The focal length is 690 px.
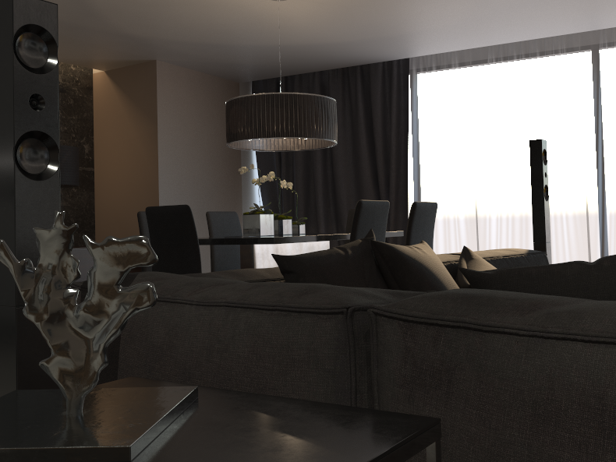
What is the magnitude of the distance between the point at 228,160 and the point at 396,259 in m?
5.66

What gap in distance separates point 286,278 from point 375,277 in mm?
302

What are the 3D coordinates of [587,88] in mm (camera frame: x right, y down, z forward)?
(2695, -1374, 6386)

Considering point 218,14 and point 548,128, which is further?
point 548,128

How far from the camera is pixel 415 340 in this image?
1.09 m

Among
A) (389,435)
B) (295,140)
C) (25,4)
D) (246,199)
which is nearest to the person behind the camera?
(389,435)

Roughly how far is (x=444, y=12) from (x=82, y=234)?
429cm

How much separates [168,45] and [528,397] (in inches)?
232

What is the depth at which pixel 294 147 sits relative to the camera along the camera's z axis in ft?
17.1

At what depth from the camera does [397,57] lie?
681 centimetres

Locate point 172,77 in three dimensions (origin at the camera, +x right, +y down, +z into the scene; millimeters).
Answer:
(-1364, -1558, 6993)

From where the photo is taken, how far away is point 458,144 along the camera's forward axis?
708 cm

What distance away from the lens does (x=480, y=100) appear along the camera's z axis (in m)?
6.92

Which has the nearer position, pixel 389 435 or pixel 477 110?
pixel 389 435

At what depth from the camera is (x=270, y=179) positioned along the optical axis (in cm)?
496

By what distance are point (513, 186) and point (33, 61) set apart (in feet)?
19.6

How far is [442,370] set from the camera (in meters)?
1.05

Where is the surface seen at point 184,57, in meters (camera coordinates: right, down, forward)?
(-1.20, -1.70, 6.71)

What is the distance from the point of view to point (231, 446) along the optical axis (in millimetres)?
830

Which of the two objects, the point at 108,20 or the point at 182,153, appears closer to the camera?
the point at 108,20

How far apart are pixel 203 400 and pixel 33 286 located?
29 cm

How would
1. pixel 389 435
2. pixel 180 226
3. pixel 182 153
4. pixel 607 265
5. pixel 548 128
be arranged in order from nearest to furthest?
pixel 389 435 → pixel 607 265 → pixel 180 226 → pixel 548 128 → pixel 182 153

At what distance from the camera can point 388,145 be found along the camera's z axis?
289 inches
